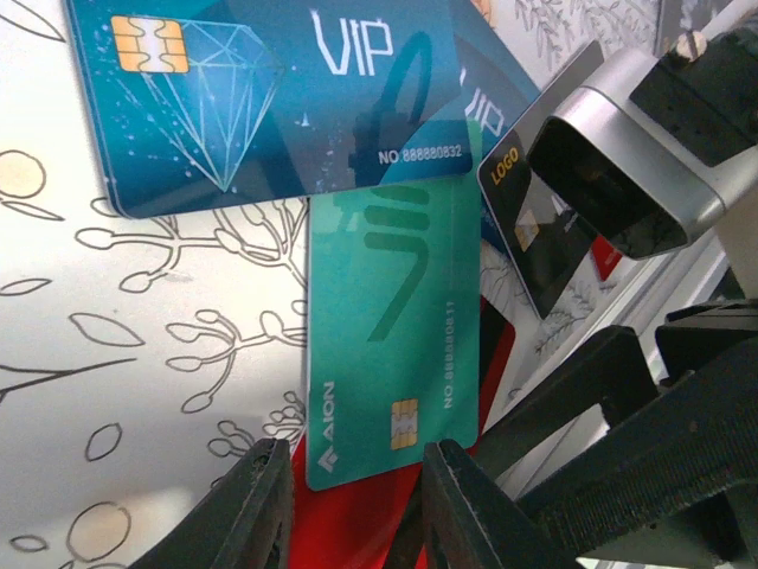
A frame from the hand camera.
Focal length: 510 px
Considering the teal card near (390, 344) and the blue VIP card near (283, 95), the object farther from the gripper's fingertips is the blue VIP card.
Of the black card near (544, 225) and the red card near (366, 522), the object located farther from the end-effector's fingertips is the black card.
